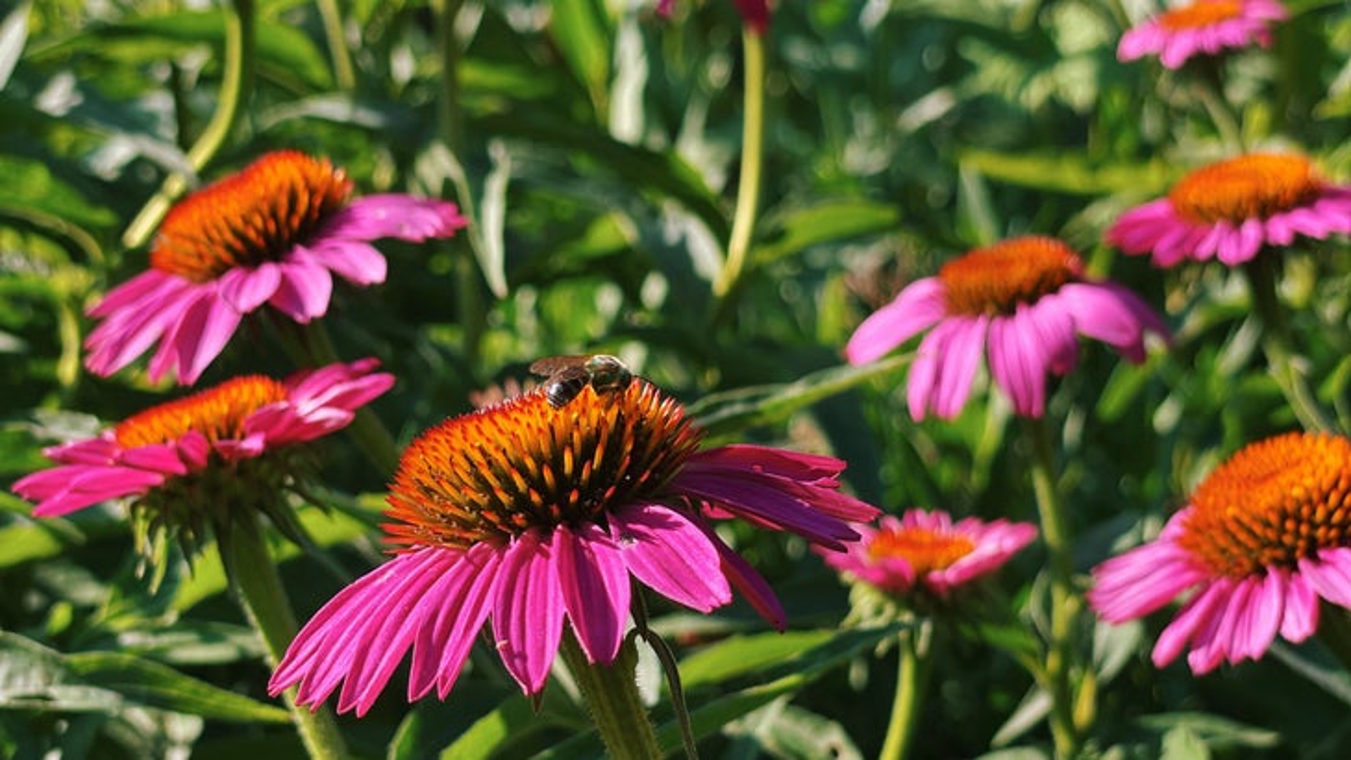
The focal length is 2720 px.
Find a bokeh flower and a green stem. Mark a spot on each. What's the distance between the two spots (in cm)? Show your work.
Bokeh flower: pixel (557, 540), depth ≈ 30.9 cm
Green stem: pixel (746, 165), depth ≈ 51.5 cm
Gap across the image ≈ 6.5 cm
Depth gap = 51.5 - 30.9 = 20.6 cm
Straight-line distance = sqrt(gap across the image^2 + depth gap^2) = sqrt(6.5^2 + 20.6^2) = 21.6 cm
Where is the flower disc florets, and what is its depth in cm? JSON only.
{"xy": [535, 466], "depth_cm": 31.7}
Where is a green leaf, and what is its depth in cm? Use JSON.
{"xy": [169, 688], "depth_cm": 36.9}
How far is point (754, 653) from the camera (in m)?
0.379
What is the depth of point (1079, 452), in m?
0.568
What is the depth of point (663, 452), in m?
0.321
